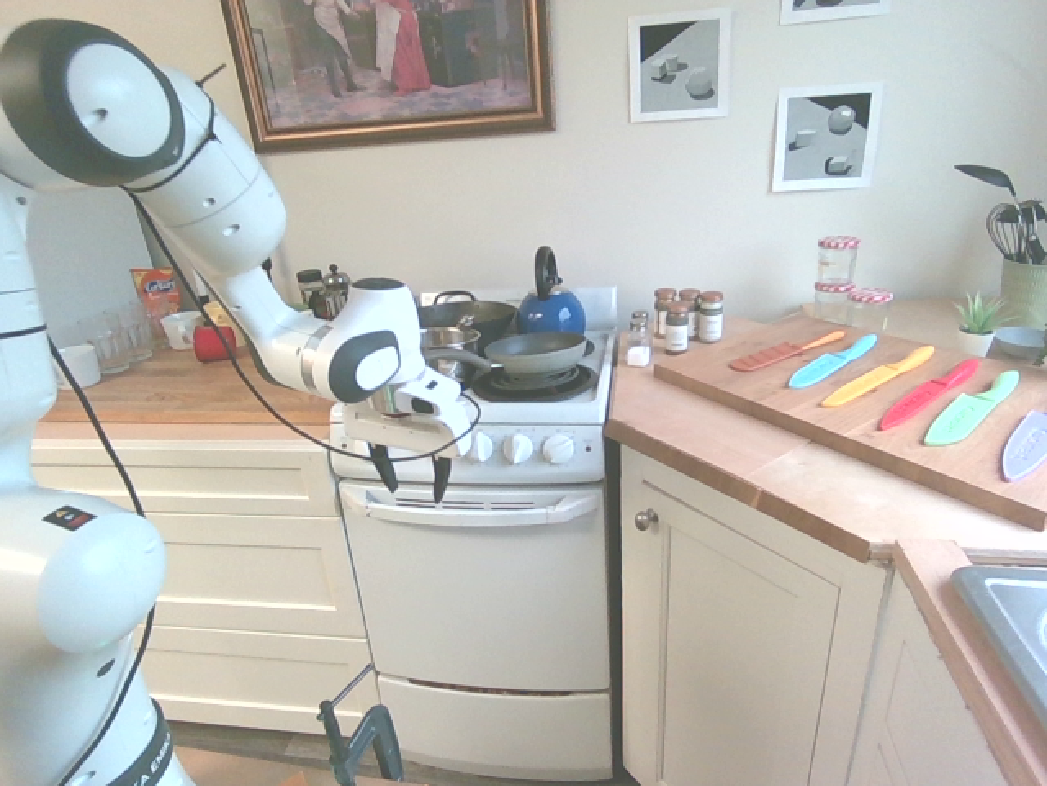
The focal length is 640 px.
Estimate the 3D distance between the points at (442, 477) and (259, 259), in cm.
43.1
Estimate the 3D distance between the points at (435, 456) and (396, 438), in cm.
6.2
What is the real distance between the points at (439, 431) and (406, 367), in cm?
10.2
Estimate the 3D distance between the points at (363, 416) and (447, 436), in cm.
13.7
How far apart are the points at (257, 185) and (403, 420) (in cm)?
39.9
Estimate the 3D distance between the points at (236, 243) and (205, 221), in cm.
3.2
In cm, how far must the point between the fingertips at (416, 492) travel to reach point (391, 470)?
5.0
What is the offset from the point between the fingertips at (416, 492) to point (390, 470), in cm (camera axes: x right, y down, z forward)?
-3.9, -3.3, -0.4
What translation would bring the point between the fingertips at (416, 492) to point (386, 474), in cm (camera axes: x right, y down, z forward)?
-4.3, -2.9, -1.2
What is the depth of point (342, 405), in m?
0.927
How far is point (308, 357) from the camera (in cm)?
74.7
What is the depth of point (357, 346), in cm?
74.3
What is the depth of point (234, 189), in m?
0.571
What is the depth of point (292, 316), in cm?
79.5
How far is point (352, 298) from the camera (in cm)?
78.0
